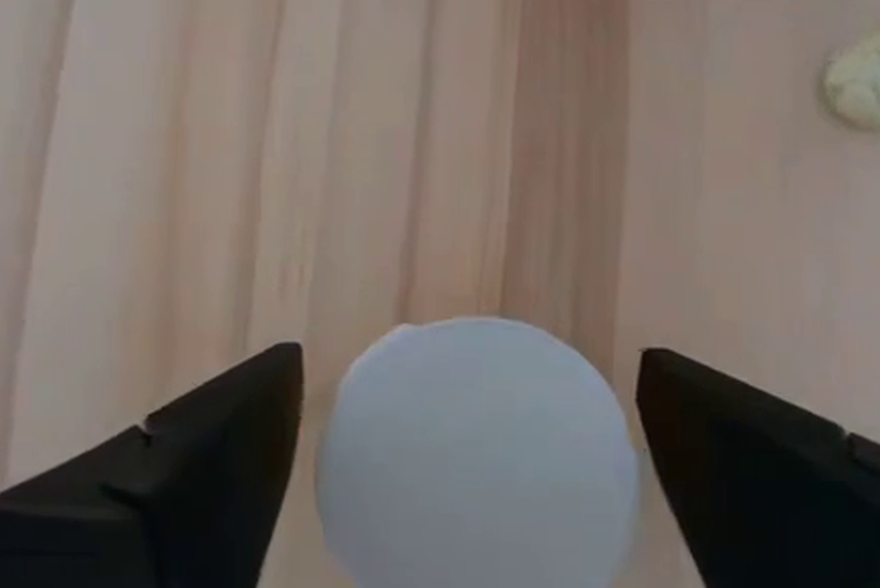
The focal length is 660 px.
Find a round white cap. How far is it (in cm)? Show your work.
Position in the image: (475, 457)
Edge pixels: (317, 471), (636, 471)
Size in the image = 636 − 317 = 319 px
Physical size ≈ 4.2 cm
Depth = focal length × physical size / size in the image = 660 × 4.2 / 319 = 8.7 cm
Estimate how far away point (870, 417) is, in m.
0.147
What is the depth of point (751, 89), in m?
0.155
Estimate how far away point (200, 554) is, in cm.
6.9
